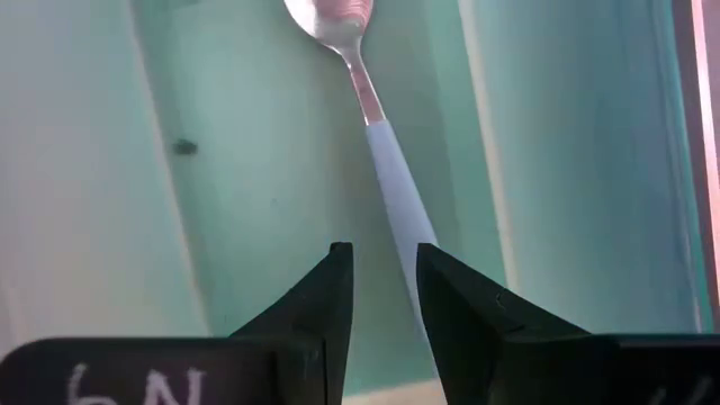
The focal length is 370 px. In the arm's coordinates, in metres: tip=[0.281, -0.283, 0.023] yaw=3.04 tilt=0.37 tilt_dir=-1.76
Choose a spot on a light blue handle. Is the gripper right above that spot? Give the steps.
Light blue handle: at (411, 225)
Going straight down, the gripper lands at: (383, 252)
Gap right in the picture: about 0.009 m
Gap up in the picture: about 0.010 m
Picture right, in the arm's axes = (cos(yaw), sin(yaw)) = (cos(3.04), sin(3.04)) = (-0.995, 0.101)
Picture up, in the arm's axes = (-sin(yaw), cos(yaw)) = (-0.101, -0.995)
Move = gap right * picture right + gap up * picture up = 0.009 * (-0.995, 0.101) + 0.010 * (-0.101, -0.995) = (-0.010, -0.009) m
Target = tip + move = (0.281, -0.283) + (-0.010, -0.009) = (0.271, -0.292) m
Length of the move = sqrt((-0.010)^2 + (-0.009)^2) = 0.013 m
Lined up (within 0.02 m)? 0.013 < 0.02, so yes
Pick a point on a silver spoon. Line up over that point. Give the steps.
Silver spoon: at (333, 20)
Going straight down, the gripper lands at: (383, 252)
Gap right in the picture: about -0.019 m
Gap up in the picture: about 0.078 m
Picture right, in the arm's axes = (cos(yaw), sin(yaw)) = (cos(3.04), sin(3.04)) = (-0.995, 0.101)
Picture up, in the arm's axes = (-sin(yaw), cos(yaw)) = (-0.101, -0.995)
Move = gap right * picture right + gap up * picture up = -0.019 * (-0.995, 0.101) + 0.078 * (-0.101, -0.995) = (0.011, -0.080) m
Target = tip + move = (0.281, -0.283) + (0.011, -0.080) = (0.292, -0.363) m
Length of the move = sqrt(0.011^2 + (-0.080)^2) = 0.081 m
Lined up before the move (within 0.02 m)? 0.081 >= 0.02, so no
